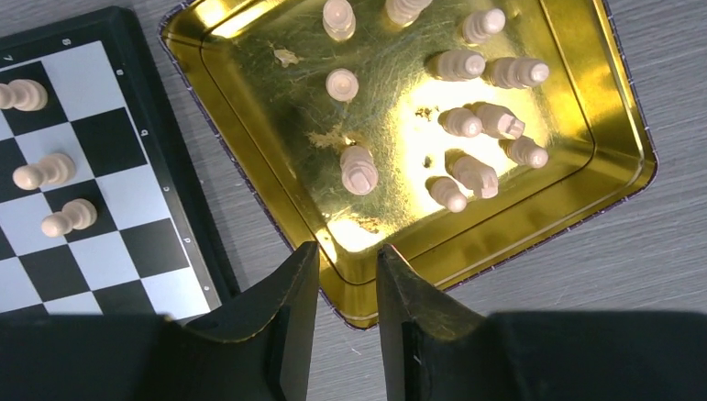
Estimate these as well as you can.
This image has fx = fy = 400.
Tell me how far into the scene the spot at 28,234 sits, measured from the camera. Approximately 0.223 meters.
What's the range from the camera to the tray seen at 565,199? Approximately 0.213 meters.
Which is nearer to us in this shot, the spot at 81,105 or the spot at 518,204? The spot at 81,105.
